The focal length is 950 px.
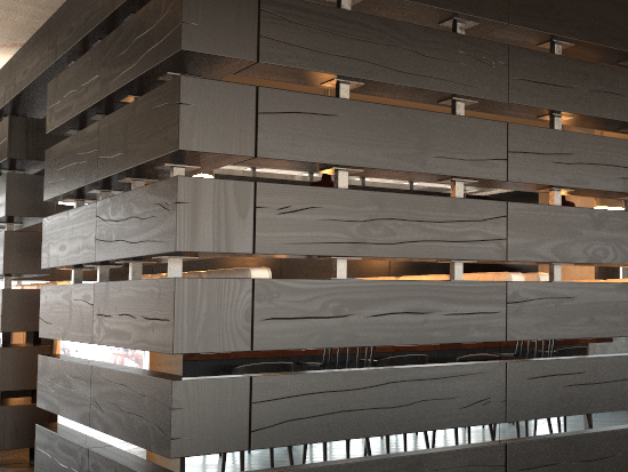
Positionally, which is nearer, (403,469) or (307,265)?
(403,469)

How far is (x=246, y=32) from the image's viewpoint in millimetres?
4085

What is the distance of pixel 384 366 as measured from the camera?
4303 millimetres

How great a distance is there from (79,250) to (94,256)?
30cm

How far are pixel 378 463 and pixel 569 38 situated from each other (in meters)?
2.29

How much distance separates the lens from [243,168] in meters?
10.4

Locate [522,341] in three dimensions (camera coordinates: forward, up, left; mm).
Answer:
(4605, -517, -990)

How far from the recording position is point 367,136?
427cm

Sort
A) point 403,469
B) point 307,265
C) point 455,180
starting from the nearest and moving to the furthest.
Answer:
point 403,469 → point 455,180 → point 307,265

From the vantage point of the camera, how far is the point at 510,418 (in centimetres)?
449

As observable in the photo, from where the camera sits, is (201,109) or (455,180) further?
(455,180)

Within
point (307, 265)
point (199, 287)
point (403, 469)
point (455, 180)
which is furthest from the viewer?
point (307, 265)

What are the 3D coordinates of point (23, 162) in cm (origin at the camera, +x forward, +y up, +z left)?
(753, 50, 189)

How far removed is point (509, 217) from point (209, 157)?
1387mm

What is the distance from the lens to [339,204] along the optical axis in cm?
420

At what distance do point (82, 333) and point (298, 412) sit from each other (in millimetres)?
1517

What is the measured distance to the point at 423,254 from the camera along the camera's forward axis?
171 inches

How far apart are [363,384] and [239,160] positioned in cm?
106

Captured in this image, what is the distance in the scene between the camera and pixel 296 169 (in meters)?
4.40

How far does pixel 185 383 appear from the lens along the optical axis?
392cm

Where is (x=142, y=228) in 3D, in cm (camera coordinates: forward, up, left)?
(435, 3, 66)

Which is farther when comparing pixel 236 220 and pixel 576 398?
pixel 576 398

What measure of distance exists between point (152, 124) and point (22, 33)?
4.23 meters
